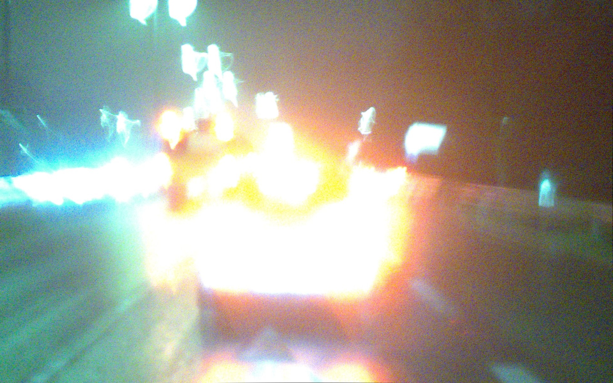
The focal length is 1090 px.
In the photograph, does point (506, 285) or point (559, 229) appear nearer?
point (506, 285)

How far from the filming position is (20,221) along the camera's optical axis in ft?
81.7

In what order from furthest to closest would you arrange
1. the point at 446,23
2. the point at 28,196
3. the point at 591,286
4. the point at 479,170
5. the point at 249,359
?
the point at 479,170 > the point at 446,23 > the point at 28,196 > the point at 591,286 > the point at 249,359

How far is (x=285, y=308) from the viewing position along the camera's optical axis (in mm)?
9759

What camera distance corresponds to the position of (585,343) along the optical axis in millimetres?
9425

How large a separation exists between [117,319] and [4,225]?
45.4ft

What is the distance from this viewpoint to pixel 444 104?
54498 millimetres

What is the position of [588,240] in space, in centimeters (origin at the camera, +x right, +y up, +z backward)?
(556, -103, -2142)

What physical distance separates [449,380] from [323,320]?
7.09ft

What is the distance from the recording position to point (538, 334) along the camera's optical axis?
10077 mm

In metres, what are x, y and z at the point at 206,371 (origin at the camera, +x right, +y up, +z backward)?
(-0.72, -1.34, -8.01)

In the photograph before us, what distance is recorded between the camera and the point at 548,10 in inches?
1260

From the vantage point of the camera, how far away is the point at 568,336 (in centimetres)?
1015

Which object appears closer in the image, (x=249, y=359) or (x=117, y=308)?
(x=249, y=359)

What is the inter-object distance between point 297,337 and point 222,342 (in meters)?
0.66

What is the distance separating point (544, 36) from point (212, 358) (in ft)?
85.2

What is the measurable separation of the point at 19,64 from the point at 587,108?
17.5 m

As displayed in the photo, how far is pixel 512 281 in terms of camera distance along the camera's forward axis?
14.5m

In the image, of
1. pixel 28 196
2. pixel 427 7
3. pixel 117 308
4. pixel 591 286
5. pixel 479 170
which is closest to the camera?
pixel 117 308

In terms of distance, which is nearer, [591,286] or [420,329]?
[420,329]

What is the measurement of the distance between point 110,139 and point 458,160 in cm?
1802

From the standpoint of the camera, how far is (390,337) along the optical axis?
382 inches

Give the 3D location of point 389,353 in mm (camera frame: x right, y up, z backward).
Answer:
(705, -1358, -9014)
